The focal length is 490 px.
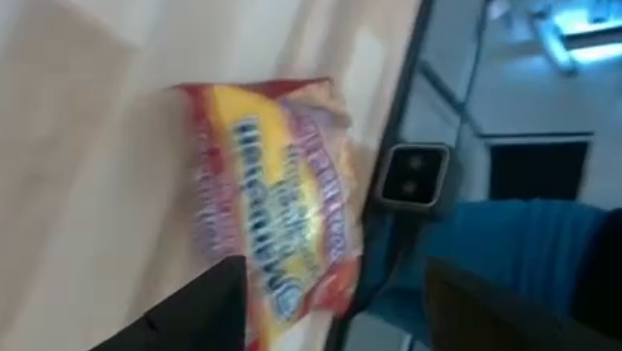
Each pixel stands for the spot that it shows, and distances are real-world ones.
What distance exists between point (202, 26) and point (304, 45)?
0.075 m

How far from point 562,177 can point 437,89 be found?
0.617m

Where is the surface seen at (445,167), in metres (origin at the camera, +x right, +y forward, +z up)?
(0.086, 0.321, 0.005)

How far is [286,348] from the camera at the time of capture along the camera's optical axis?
29.0 cm

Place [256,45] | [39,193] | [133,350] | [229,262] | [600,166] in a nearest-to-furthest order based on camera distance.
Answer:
[133,350] → [229,262] → [39,193] → [256,45] → [600,166]

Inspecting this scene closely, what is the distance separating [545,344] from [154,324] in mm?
56

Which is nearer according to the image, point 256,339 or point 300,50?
point 256,339

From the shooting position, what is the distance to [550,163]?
209.0 centimetres

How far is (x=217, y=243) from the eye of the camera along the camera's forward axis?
0.707 feet

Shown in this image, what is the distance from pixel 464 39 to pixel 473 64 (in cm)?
13.5

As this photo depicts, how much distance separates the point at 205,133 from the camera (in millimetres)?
210

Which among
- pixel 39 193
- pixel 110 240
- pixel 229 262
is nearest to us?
pixel 229 262

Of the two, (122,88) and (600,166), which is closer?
(122,88)

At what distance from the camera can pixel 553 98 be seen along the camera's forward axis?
324.4 centimetres

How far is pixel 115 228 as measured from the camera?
20.9 centimetres

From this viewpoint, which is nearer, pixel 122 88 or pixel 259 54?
pixel 122 88

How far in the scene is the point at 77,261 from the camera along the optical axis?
0.196m

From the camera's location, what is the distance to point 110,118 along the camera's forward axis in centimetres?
20.7

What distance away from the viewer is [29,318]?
0.182 metres

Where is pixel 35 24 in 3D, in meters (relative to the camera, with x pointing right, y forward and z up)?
(-0.106, 0.183, 0.058)

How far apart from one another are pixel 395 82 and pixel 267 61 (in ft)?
0.433

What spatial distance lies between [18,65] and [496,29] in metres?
2.662

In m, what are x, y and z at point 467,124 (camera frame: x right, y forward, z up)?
(0.727, 2.317, 0.237)
